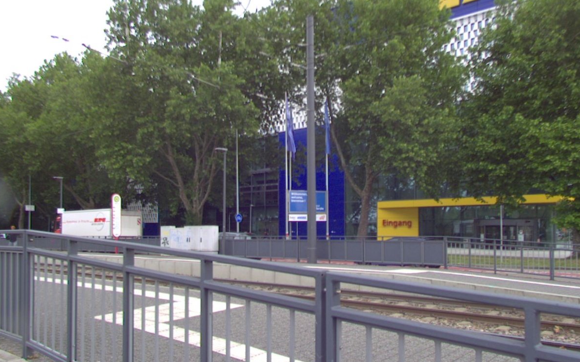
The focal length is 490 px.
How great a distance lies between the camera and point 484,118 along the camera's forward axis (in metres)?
29.7

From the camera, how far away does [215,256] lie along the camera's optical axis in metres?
20.9

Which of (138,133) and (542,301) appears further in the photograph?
(138,133)

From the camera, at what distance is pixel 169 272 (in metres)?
18.0

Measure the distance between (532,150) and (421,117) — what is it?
7.61 metres

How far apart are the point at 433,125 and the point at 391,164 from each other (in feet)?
21.5

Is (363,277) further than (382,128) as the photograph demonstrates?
No

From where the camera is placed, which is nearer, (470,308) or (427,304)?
(470,308)

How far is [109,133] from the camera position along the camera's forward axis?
3620 cm

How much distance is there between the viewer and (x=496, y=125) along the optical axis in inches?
1167

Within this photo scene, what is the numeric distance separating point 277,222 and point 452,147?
46.2 metres

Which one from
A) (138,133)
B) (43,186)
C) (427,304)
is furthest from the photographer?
(43,186)

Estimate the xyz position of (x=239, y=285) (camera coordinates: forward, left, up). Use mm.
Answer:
(14298, 1513, -3018)

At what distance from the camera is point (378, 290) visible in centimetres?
1229

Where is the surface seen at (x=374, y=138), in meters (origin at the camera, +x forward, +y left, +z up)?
(35.85, -6.14, 2.96)

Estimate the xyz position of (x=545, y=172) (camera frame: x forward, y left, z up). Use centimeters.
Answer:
(3015, -1546, 44)

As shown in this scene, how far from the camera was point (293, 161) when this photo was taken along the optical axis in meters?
37.7

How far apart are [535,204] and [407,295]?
137 feet

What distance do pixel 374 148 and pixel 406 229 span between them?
78.0ft

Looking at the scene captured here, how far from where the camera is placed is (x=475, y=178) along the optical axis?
32.0 m

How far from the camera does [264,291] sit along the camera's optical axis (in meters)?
13.3

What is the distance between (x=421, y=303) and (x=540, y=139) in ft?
72.2

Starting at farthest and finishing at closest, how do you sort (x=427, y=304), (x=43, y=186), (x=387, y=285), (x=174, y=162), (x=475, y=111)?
(x=43, y=186), (x=174, y=162), (x=475, y=111), (x=387, y=285), (x=427, y=304)
